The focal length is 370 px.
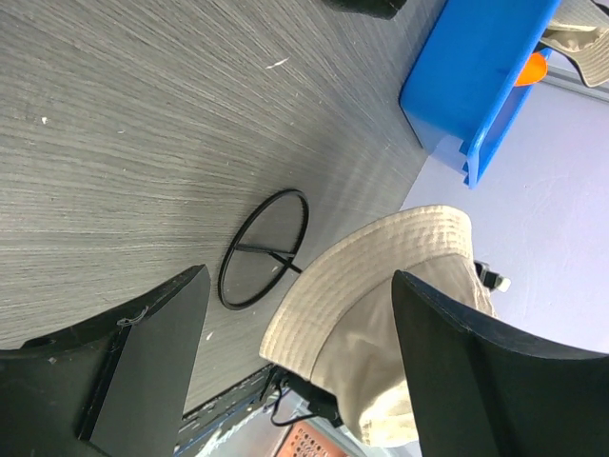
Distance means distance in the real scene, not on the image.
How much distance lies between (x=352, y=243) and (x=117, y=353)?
21.9 cm

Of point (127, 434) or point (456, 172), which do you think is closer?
point (127, 434)

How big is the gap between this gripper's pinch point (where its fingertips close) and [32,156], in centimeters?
12.7

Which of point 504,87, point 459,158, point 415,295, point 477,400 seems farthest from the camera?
point 459,158

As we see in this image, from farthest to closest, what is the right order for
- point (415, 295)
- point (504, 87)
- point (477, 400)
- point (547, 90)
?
1. point (547, 90)
2. point (504, 87)
3. point (415, 295)
4. point (477, 400)

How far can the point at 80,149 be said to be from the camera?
0.581 feet

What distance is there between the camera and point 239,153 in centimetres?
28.1

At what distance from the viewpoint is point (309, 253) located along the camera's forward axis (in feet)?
1.703

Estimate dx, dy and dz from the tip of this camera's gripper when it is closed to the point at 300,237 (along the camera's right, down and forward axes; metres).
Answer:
(-0.004, -0.008, 0.305)

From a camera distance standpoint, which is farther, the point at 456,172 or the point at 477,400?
the point at 456,172

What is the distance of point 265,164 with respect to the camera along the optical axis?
0.318 m

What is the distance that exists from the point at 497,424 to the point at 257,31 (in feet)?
0.794

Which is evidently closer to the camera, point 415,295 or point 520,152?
point 415,295

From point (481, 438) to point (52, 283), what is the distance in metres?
0.213

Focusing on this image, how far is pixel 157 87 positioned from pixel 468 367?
0.632 ft

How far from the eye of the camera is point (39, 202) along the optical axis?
0.173m

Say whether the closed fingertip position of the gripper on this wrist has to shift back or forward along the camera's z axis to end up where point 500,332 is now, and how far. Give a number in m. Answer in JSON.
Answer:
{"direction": "back", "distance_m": 0.066}

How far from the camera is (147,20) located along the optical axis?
17.4 cm

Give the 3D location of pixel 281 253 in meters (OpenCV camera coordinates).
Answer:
(-0.027, 0.027, 0.428)

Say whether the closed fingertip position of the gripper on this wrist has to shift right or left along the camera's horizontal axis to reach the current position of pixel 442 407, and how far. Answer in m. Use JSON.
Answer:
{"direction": "right", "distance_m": 0.038}

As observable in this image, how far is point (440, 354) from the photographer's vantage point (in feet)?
0.317

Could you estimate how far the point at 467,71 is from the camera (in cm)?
44.9

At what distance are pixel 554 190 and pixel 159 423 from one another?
3.025 ft

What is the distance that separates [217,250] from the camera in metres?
0.320

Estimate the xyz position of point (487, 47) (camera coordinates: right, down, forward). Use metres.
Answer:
(0.217, -0.218, 0.438)

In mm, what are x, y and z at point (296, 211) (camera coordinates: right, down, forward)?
(-10, -21, 416)

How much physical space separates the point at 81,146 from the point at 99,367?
5.62 inches
